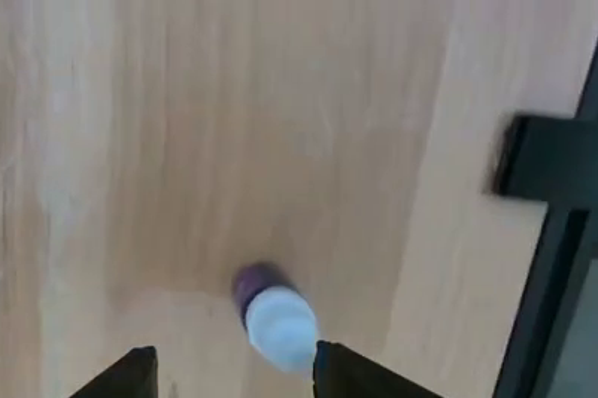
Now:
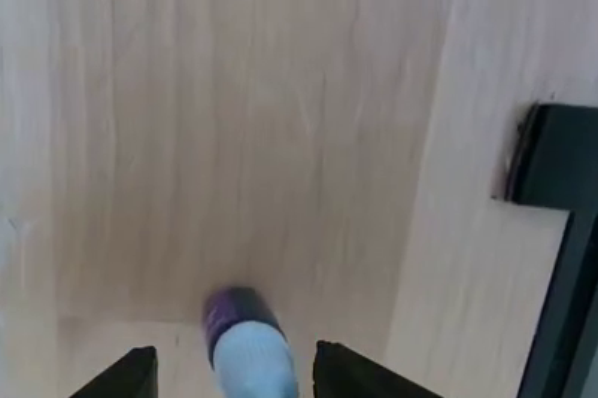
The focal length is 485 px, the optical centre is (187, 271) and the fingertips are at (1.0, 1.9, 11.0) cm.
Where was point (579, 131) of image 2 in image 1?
[556, 139]
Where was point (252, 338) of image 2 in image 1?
[280, 300]
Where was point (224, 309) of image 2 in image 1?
[252, 280]
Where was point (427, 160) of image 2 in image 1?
[427, 158]
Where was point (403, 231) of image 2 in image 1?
[406, 219]
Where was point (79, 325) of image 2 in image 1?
[125, 293]
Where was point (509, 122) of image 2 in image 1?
[497, 129]
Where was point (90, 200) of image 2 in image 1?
[140, 187]
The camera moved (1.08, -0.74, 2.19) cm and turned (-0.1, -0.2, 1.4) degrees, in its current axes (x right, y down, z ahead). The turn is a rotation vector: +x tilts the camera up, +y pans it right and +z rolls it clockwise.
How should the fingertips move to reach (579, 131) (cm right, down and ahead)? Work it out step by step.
In image 1: (556, 139)
Lens distortion: small
Corrected for the turn = (556, 139) rotated by (0.1, 0.2, -1.4) degrees = (556, 129)
Shift in x = 556 - 579 = -23 px
Pixels from centre = 556 - 187 = 369 px
Depth = (focal length * move right - pixels from centre * move ahead) / shift = (485 * 1.08 - 369 * 2.19) / (-23) = (523.8 - 808.11) / (-23) = -284.31 / (-23) = 12.4 cm
Right of the camera ≈ 10.2 cm
Down from the camera ≈ -3.6 cm
From the fingertips = (right, down, depth) - fingertips = (10.2, -3.6, 12.4) - (1.0, 1.9, 11.0) = (9.2, -5.5, 1.4) cm
Is that point where the fingertips would close? no
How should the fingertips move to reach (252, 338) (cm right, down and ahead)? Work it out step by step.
In image 1: (280, 300)
Lens distortion: small
Corrected for the turn = (280, 300) rotated by (0.1, 0.2, -1.4) degrees = (282, 297)
Shift in y = 297 - 338 = -41 px
Pixels from centre = 297 - 271 = 26 px
Depth = (focal length * move down - pixels from centre * move ahead) / shift = (485 * (-0.74) - 26 * 2.19) / (-41) = (-358.9 - 56.94) / (-41) = -415.84 / (-41) = 10.1 cm
Right of the camera = (x - centre x) * depth / focal length = (252 - 187) * 10.1 / 485 = 1.4 cm
Down from the camera = (y - centre y) * depth / focal length = (338 - 271) * 10.1 / 485 = 1.4 cm
From the fingertips = (right, down, depth) - fingertips = (1.4, 1.4, 10.1) - (1.0, 1.9, 11.0) = (0.4, -0.5, -0.9) cm
Is that point where the fingertips would close? yes
